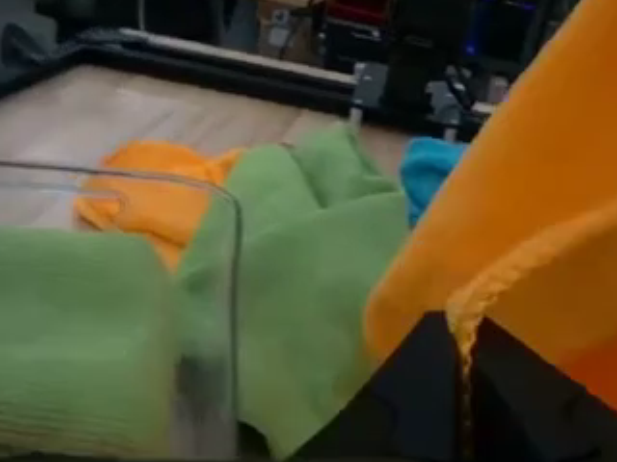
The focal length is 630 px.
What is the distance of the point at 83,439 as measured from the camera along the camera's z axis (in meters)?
0.185

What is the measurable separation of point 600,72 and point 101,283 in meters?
0.166

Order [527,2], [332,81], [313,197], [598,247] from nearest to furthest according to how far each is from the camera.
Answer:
1. [598,247]
2. [313,197]
3. [332,81]
4. [527,2]

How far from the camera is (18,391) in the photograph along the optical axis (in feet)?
0.608

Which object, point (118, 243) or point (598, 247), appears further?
point (118, 243)

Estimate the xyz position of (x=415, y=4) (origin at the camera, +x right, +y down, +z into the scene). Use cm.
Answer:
(11.2, -23.6, 64.2)

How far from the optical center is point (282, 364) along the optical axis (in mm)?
286

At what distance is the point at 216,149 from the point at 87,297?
1.227ft

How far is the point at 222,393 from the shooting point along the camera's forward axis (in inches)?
10.69

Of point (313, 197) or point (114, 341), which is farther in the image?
point (313, 197)

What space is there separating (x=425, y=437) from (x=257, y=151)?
402 millimetres

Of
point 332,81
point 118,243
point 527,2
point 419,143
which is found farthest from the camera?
point 527,2

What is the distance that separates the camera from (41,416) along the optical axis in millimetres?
184

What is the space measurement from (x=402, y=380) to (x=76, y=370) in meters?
0.140

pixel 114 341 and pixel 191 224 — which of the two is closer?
pixel 114 341

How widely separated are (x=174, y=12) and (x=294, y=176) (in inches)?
83.98

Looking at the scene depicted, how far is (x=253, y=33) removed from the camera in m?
2.639

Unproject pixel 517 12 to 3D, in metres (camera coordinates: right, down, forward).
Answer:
(1.006, -1.057, 2.898)

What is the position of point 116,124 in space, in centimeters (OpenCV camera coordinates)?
(-16.7, -9.5, 58.9)

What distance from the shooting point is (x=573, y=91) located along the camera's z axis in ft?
0.419

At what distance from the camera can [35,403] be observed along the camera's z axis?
7.27 inches

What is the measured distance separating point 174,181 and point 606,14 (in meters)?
0.374

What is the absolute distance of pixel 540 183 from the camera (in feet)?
0.421
